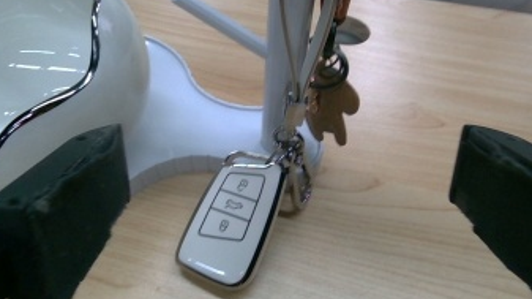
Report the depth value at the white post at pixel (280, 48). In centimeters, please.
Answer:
15.6 cm
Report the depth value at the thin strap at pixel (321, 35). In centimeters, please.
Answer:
14.5 cm
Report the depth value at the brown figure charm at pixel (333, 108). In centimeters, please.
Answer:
17.7 cm
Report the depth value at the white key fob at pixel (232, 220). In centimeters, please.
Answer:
16.8 cm
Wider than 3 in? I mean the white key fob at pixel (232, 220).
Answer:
No
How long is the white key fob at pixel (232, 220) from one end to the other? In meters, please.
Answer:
0.059 m
